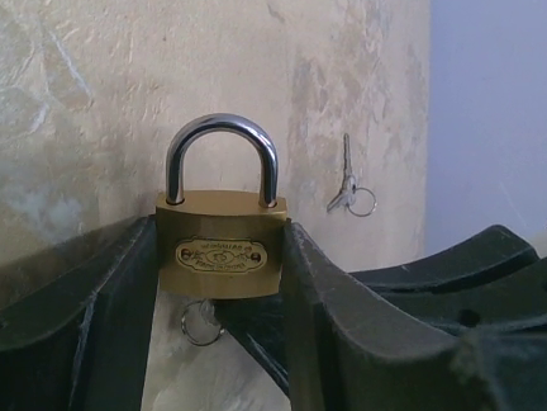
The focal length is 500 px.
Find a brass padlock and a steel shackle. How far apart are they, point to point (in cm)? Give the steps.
Brass padlock: pixel (219, 239), depth ≈ 14.0 cm
Steel shackle: pixel (219, 122), depth ≈ 13.0 cm
Difference across the image ≈ 3.2 cm
Depth difference = 14.0 - 13.0 = 1.0 cm
Distance = √(difference across the image² + depth difference²) = √(3.2² + 1.0²) = 3.4 cm
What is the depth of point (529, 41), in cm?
57.1
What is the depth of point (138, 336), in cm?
11.1
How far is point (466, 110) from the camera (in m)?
0.607
